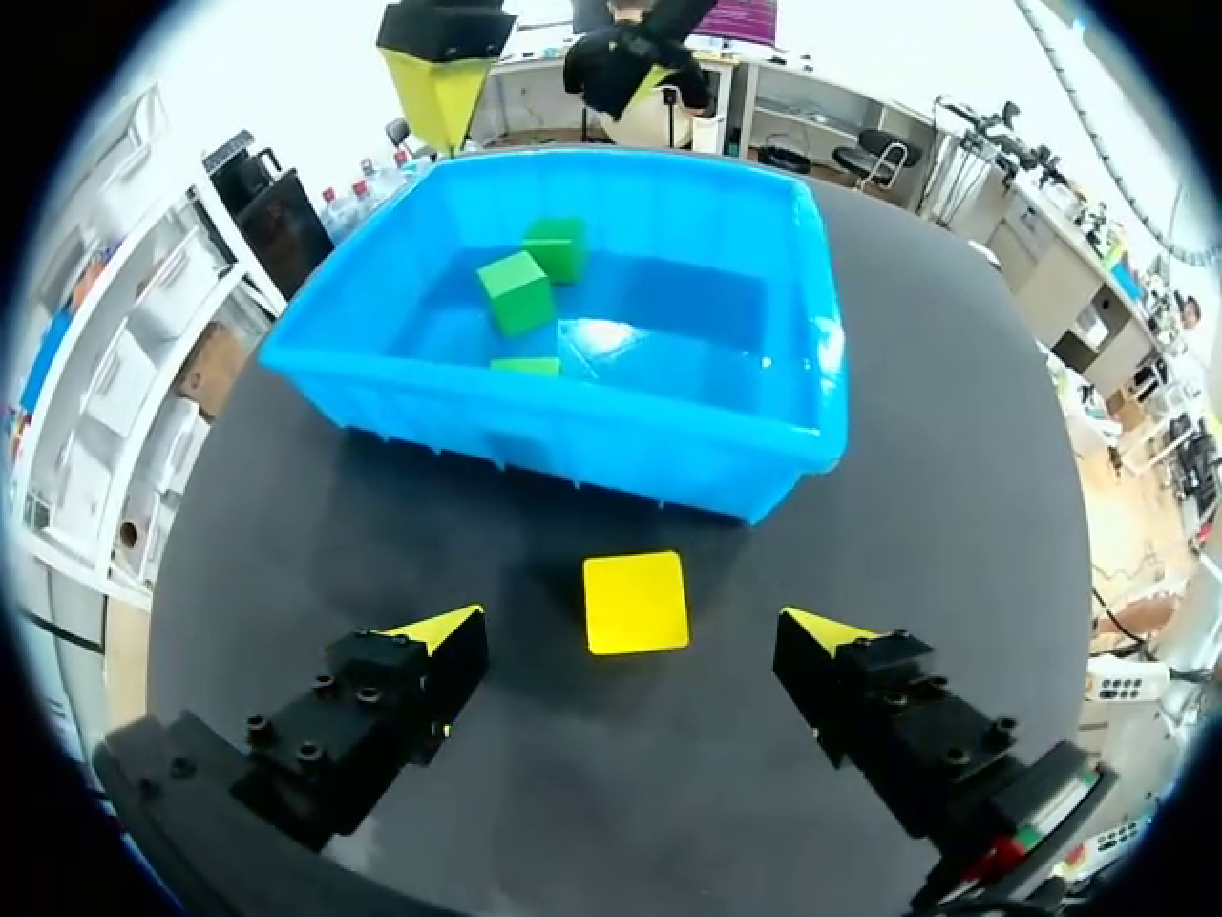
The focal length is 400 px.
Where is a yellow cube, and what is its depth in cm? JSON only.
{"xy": [636, 602], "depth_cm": 11.7}
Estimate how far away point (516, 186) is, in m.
0.194
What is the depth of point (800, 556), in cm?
15.3
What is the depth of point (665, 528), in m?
0.160
